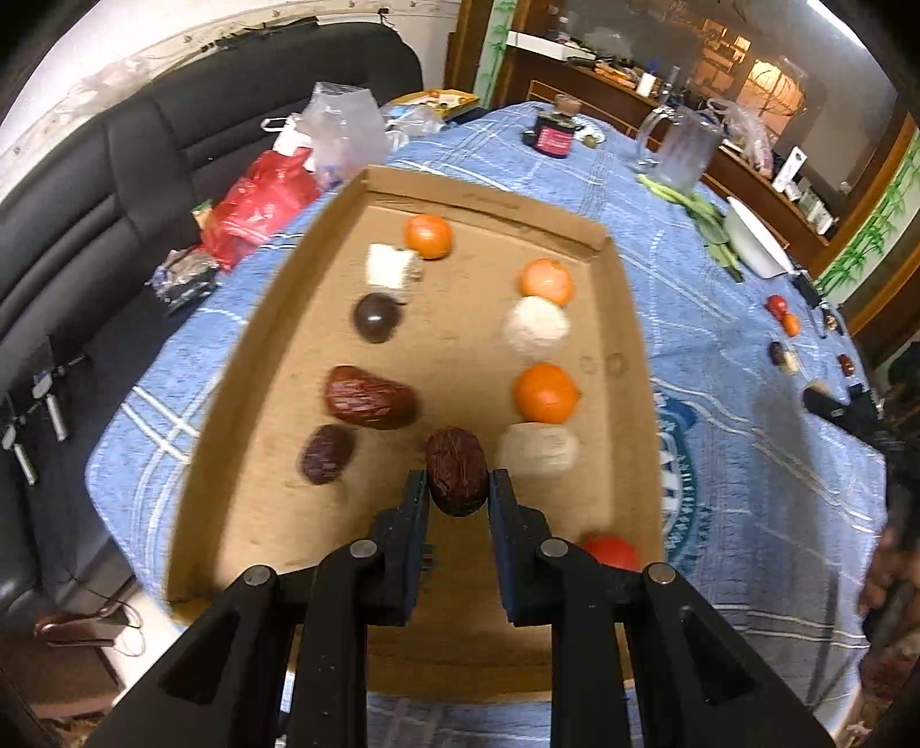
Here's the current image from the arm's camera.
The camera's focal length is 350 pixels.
To grasp the dark red date, the gripper must open about 0.021 m.
The camera is separated from the red tomato by 0.140 m.
From the camera's viewpoint, the closer of the cardboard tray and the dark red date is the dark red date.
